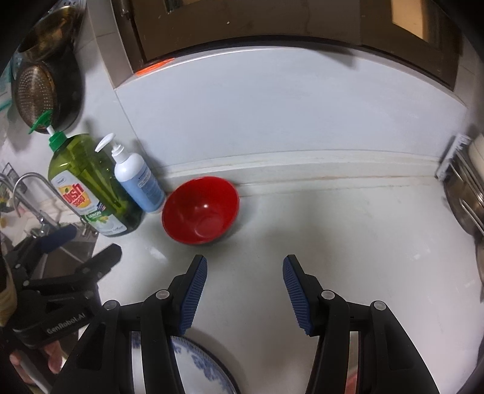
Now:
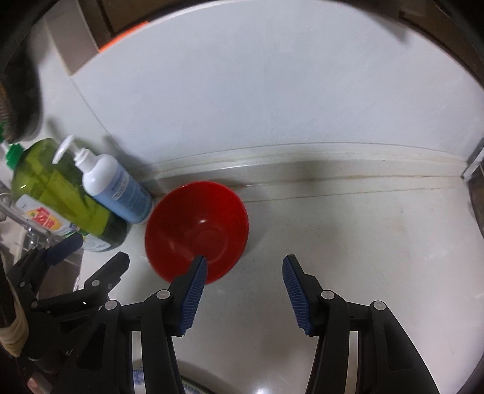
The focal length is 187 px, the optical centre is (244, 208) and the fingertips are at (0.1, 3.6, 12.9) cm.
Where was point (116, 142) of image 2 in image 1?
[142, 145]
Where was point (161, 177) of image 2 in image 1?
[174, 176]
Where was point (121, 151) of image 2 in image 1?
[145, 154]
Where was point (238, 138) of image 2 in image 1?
[235, 148]
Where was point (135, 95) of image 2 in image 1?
[163, 112]
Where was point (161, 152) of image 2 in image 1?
[175, 157]
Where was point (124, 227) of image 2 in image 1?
[139, 215]
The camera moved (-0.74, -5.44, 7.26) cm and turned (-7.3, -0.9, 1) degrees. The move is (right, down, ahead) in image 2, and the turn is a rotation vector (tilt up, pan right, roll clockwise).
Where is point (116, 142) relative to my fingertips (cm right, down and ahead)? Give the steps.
Match in image 1: (142, 145)
Lens distortion: too large to triangulate
Depth ≈ 19.3 cm
Right of the camera ≈ -17.1 cm
Down from the camera ≈ -8.8 cm
Offset = (right, down, depth) − fingertips = (-17.1, -8.8, 19.3) − (0.1, 3.6, 12.9) = (-17.2, -12.4, 6.4) cm
If I closed now, would that point be between the fingertips? no
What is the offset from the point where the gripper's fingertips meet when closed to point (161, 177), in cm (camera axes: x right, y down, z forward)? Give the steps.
Match in image 1: (174, 176)
Lens distortion: small
Without the rotation = (174, 176) rotated by (7.3, 0.9, -1) degrees = (175, 152)
Parallax in y = 152 − 177 = -25 px
Pixels from centre = 152 − 208 = -56 px
Depth = (focal length × move down − pixels from centre × move ahead) / parallax = (187 × (-5.44) − (-56) × 7.26) / (-25) = (-1017.28 − (-406.56)) / (-25) = -610.72 / (-25) = 24.4 cm
Right of the camera ≈ -11.8 cm
Down from the camera ≈ -4.5 cm
Offset = (right, down, depth) − fingertips = (-11.8, -4.5, 24.4) − (0.1, 3.6, 12.9) = (-11.9, -8.1, 11.5) cm
If I closed now, would that point be between the fingertips? no
